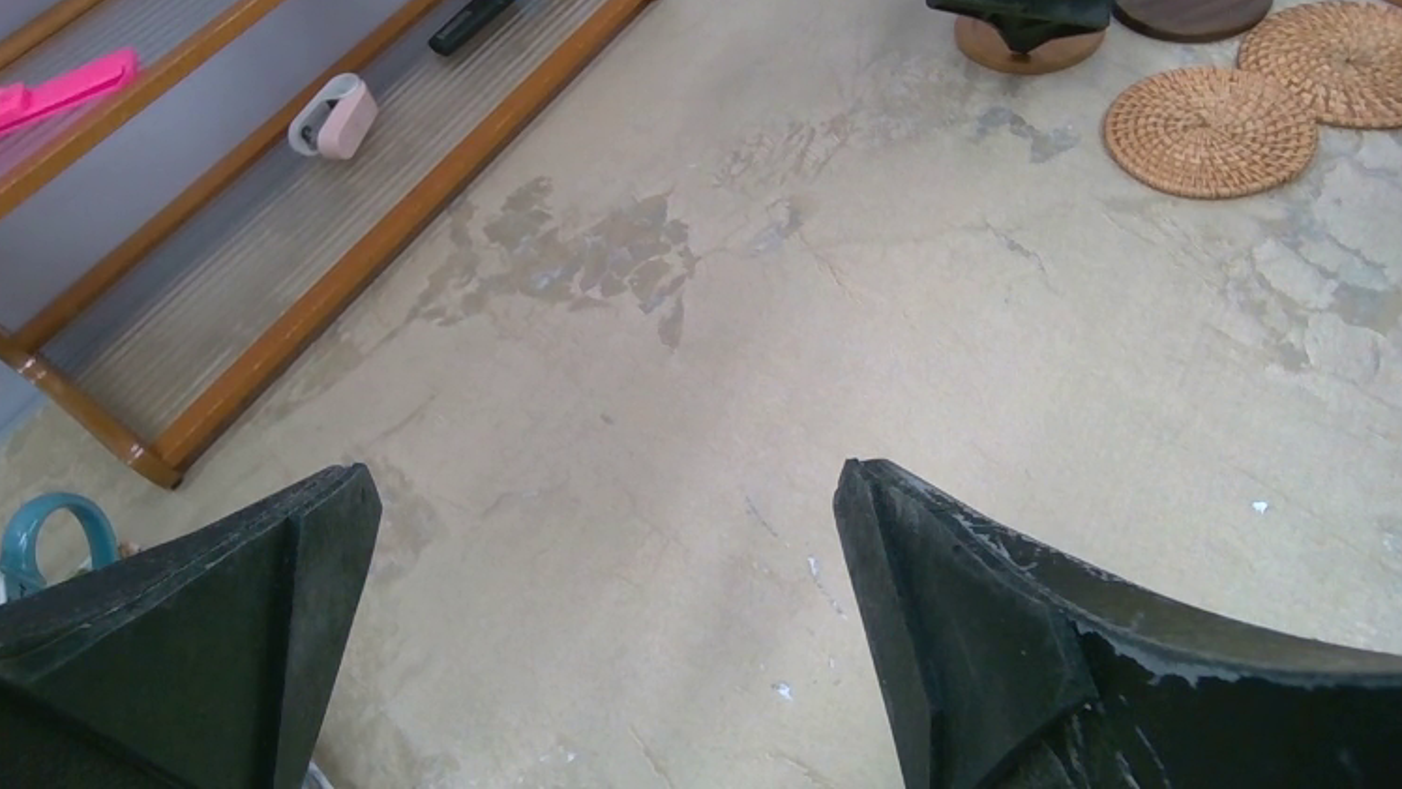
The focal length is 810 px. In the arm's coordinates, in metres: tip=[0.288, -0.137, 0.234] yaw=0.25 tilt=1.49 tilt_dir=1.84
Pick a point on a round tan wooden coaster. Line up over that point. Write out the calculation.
Round tan wooden coaster: pixel (1209, 132)
Spot straight below the gripper: (752, 740)
Gap right in the picture ~ 0.275 m
Gap up in the picture ~ 0.288 m
Picture right, in the arm's axes = (cos(yaw), sin(yaw)) = (cos(0.25), sin(0.25)) = (0.969, 0.247)
Picture up, in the arm's axes = (-sin(yaw), cos(yaw)) = (-0.247, 0.969)
Move = gap right * picture right + gap up * picture up = 0.275 * (0.969, 0.247) + 0.288 * (-0.247, 0.969) = (0.195, 0.347) m
Goal = tip + move = (0.288, -0.137) + (0.195, 0.347) = (0.483, 0.210) m
Distance to move = sqrt(0.195**2 + 0.347**2) = 0.398 m
Lined up already (within 0.02 m)? 0.398 >= 0.02, so no
